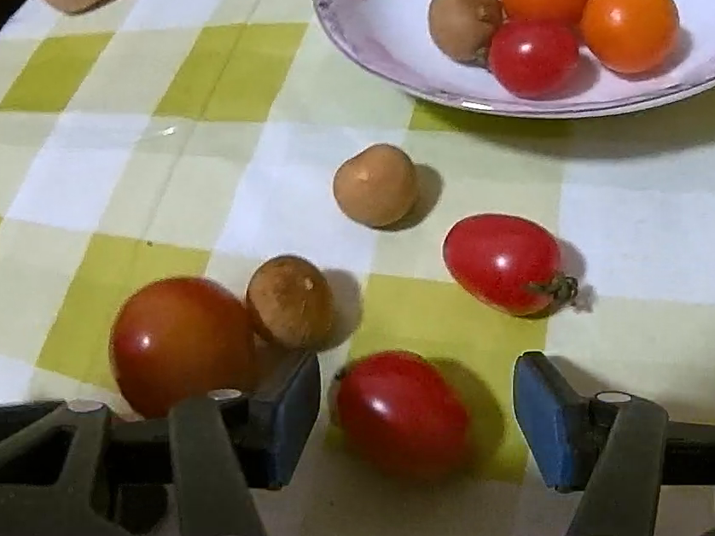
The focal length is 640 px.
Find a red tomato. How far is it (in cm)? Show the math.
Location: (401, 416)
Edges: (360, 360), (444, 477)
Size in pixels = √((444 − 360)² + (477 − 360)²) = 144 px
True size ≈ 3.5 cm
Depth = focal length × true size / size in pixels = 640 × 3.5 / 144 = 15.6 cm
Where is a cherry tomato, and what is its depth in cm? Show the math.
Location: (505, 259)
Edges: (447, 235), (576, 292)
Size in pixels = √((576 − 447)² + (292 − 235)²) = 141 px
True size ≈ 3.9 cm
Depth = focal length × true size / size in pixels = 640 × 3.9 / 141 = 17.7 cm
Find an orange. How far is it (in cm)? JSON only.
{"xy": [629, 24], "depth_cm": 18.9}
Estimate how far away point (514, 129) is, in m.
0.213
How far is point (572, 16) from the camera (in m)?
0.203
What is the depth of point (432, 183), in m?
0.207
